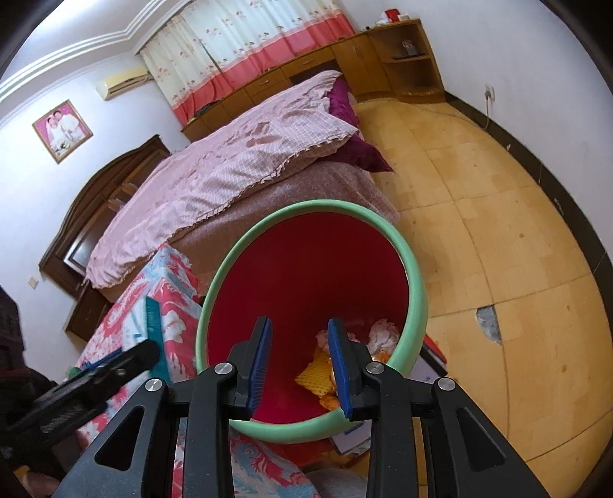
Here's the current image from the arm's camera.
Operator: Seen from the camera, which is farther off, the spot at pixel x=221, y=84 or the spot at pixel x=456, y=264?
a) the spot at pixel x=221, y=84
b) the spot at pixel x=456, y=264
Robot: a
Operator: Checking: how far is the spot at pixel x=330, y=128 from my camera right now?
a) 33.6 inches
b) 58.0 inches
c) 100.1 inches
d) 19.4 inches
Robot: d
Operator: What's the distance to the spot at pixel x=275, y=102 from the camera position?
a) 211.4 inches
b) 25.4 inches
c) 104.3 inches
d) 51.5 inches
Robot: d
